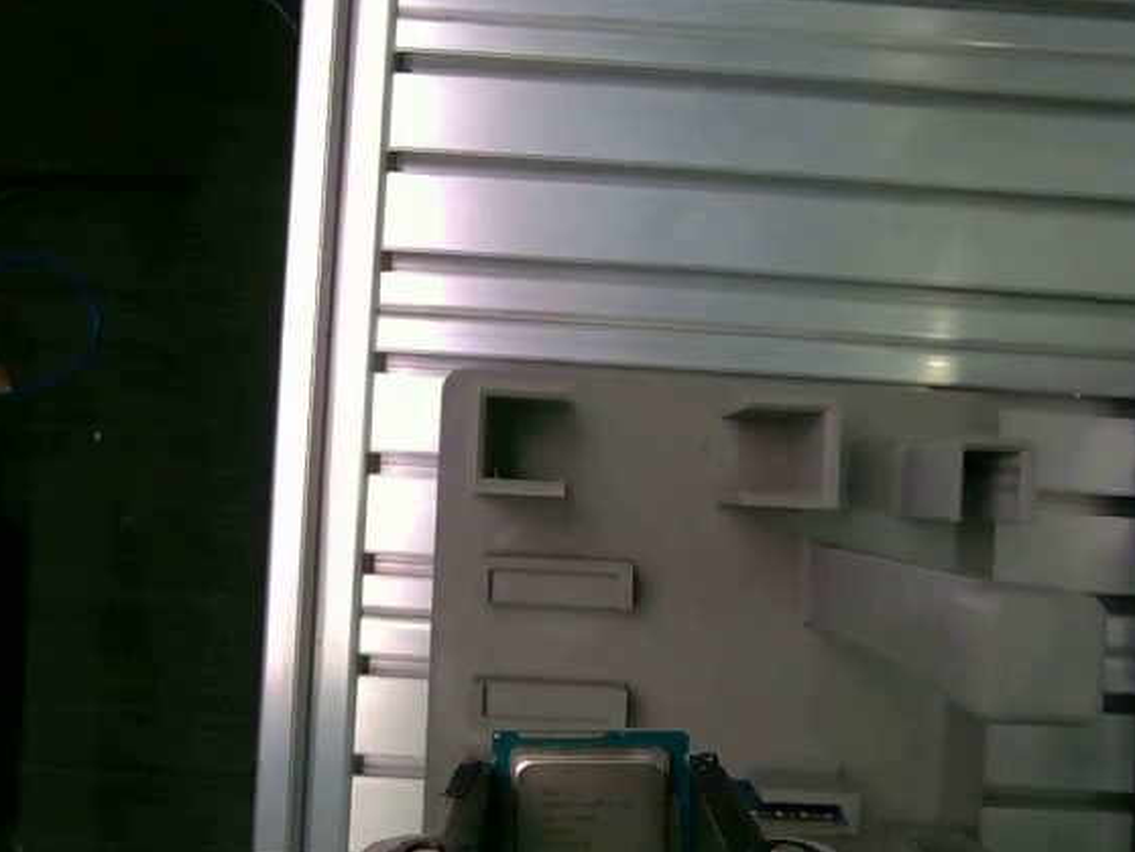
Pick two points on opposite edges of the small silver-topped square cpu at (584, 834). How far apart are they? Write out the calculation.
Actual span: about 2.9 cm
Opposite edges: (515, 834), (670, 834)
Span in pixels = 670 - 515 = 155 px
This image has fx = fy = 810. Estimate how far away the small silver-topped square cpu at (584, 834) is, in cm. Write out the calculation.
Distance from the camera = focal length * actual span / span in pixels = 810 * 2.9 / 155 = 15.2 cm
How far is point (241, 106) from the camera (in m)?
1.16
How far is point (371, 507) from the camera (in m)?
0.32
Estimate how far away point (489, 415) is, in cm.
28.4
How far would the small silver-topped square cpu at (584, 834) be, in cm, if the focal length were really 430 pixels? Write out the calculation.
Distance from the camera = focal length * actual span / span in pixels = 430 * 2.9 / 155 = 8.0 cm
